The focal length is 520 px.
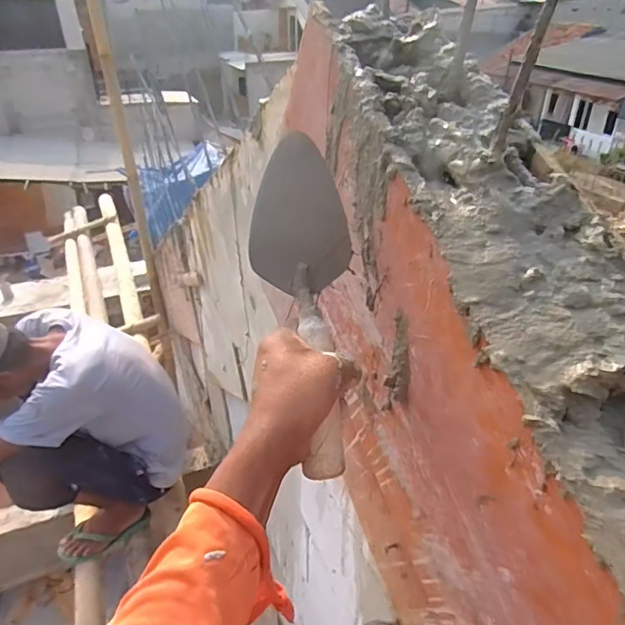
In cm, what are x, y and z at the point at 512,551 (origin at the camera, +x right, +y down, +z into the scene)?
(13.8, 16.5, 35.8)

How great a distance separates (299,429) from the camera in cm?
37.0

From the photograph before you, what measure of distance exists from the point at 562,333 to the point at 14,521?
5.776 feet

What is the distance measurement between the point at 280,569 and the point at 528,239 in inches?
45.23

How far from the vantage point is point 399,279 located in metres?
0.424

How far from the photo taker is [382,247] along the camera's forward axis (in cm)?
44.0

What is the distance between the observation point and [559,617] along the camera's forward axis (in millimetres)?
327

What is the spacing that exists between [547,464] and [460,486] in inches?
4.49

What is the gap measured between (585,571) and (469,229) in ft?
0.737

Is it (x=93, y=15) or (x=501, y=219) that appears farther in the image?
(x=93, y=15)

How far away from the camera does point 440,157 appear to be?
0.412 meters

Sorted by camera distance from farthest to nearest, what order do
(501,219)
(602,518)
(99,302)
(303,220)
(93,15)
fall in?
(99,302), (93,15), (303,220), (501,219), (602,518)

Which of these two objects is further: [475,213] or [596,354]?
[475,213]

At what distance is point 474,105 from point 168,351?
99.75 inches

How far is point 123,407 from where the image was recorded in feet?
4.403

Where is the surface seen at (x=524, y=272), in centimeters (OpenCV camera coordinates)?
(14.5, -2.8, 35.4)

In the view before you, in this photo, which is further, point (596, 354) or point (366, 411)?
point (366, 411)

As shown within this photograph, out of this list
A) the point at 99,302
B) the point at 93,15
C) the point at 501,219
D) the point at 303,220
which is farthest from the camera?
the point at 99,302

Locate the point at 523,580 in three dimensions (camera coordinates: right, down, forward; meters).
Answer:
(0.145, 0.183, 0.354)

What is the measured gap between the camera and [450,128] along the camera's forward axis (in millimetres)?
413

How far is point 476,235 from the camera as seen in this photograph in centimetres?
36.7

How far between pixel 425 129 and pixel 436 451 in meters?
0.262

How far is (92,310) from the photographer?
2.573 meters
